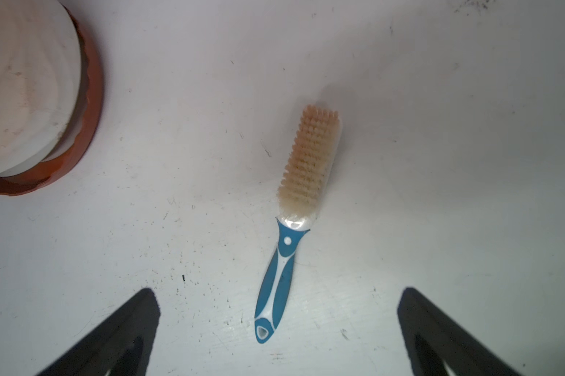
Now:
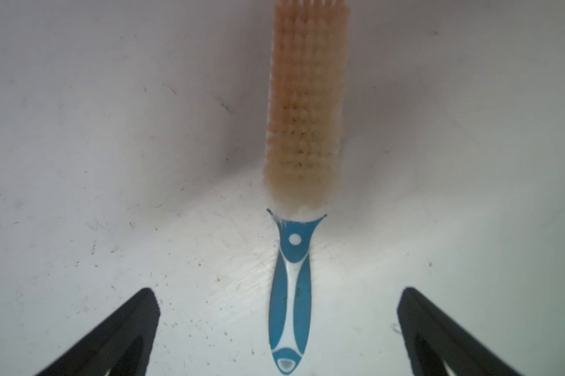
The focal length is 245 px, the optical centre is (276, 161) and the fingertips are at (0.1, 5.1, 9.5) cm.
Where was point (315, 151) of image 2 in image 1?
[307, 186]
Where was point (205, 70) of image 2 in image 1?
[261, 130]
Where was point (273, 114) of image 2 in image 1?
[290, 161]
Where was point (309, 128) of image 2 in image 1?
[306, 173]
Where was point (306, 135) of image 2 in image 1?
[304, 176]
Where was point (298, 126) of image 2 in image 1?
[301, 170]
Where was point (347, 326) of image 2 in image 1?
[310, 320]
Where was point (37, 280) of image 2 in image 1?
[125, 226]
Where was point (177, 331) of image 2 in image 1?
[196, 288]
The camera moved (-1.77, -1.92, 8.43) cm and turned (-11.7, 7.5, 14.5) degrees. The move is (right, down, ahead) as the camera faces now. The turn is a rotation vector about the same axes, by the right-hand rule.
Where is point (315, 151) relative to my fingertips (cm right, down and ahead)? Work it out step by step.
Same point in image 1: (307, 186)
Lens distortion: small
Corrected for the turn = (307, 186) rotated by (11.7, -7.5, -14.5) degrees = (274, 132)
Disparity in x = 274 − 315 = -41 px
Pixels from centre = 274 − 276 = -2 px
Depth = (focal length × move right − pixels from centre × move ahead) ÷ disparity = (245 × (-1.77) − (-2) × 8.43) ÷ (-41) = (-433.65 − (-16.86)) ÷ (-41) = -416.79 ÷ (-41) = 10.2 cm
Right of the camera = (x − centre x) × depth ÷ focal length = (315 − 276) × 10.2 ÷ 245 = 1.6 cm
Down from the camera = (y − centre y) × depth ÷ focal length = (151 − 161) × 10.2 ÷ 245 = -0.4 cm
From the fingertips = (right, down, depth) − fingertips = (1.6, -0.4, 10.2) − (0.1, 5.1, 9.5) = (1.5, -5.5, 0.7) cm
Between the fingers? no
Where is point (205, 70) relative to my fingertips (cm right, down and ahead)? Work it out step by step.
Same point in image 1: (261, 130)
Lens distortion: small, but non-square pixels can throw off triangulation
Estimated depth ≈ 12.8 cm
Right of the camera ≈ -3.8 cm
Down from the camera ≈ -4.5 cm
From the fingertips = (right, down, depth) − fingertips = (-3.8, -4.5, 12.8) − (0.1, 5.1, 9.5) = (-3.9, -9.6, 3.3) cm
Between the fingers? no
